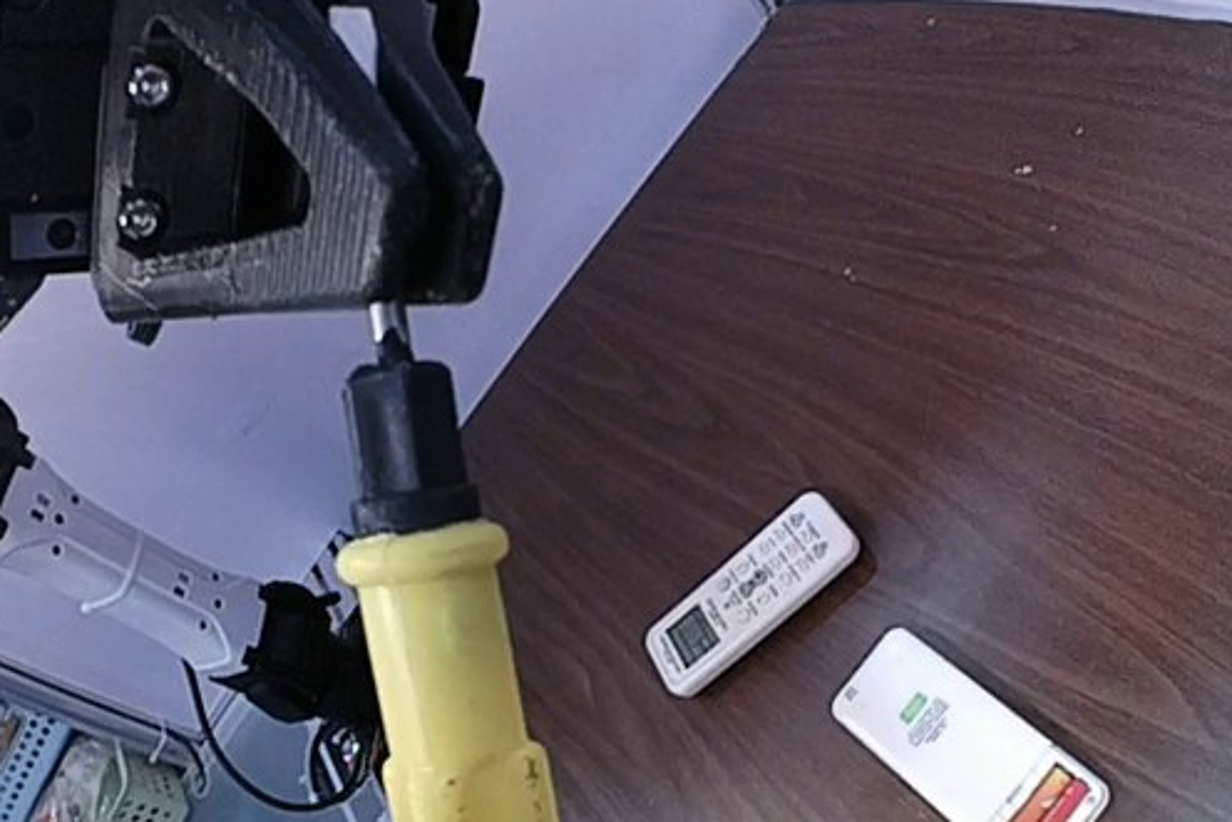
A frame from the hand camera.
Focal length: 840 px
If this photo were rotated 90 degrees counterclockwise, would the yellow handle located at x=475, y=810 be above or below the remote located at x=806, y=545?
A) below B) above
A
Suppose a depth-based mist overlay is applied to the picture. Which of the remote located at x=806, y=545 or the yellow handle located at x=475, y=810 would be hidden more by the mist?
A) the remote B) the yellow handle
A
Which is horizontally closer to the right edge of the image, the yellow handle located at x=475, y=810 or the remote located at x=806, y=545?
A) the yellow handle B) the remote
B
